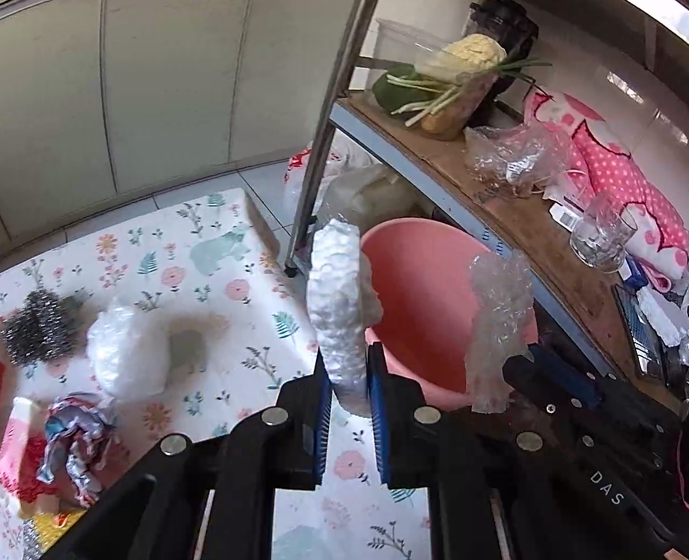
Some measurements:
Q1. Estimate the distance from the camera to the spot at pixel [191, 85]. Answer in centimetres.
A1. Looking through the camera, the spot at pixel [191, 85] is about 73.9 centimetres away.

Q2. What's farther from the viewpoint: the lumpy white foam slab at [341, 303] or the round pink plastic bucket at [424, 282]?
A2. Seen from the camera, of the lumpy white foam slab at [341, 303] and the round pink plastic bucket at [424, 282] the further one is the round pink plastic bucket.

Q3. Tell me which of the spot at pixel [76, 303] and the spot at pixel [508, 84] is more distant from the lens.
A3. When the spot at pixel [76, 303] and the spot at pixel [508, 84] are compared by camera distance, the farther is the spot at pixel [508, 84].

Q4. is the spot at pixel [603, 278] nearer to camera compared to the spot at pixel [153, 125]
A4. Yes.

Q5. Find which of the spot at pixel [522, 308] and the spot at pixel [147, 267] lies farther from the camera.
A5. In terms of distance to the camera, between the spot at pixel [522, 308] and the spot at pixel [147, 267] the larger belongs to the spot at pixel [147, 267].

Q6. How far is the lumpy white foam slab at [341, 303] away from the round pink plastic bucket at [424, 282], in centimetres?
A6. As the crow flies, the lumpy white foam slab at [341, 303] to the round pink plastic bucket at [424, 282] is 39.2 centimetres.

Q7. Determine the distance from the spot at pixel [522, 308] to the spot at pixel [153, 125]. Answer in centimetres.
A7. The estimated distance from the spot at pixel [153, 125] to the spot at pixel [522, 308] is 97.8 centimetres.

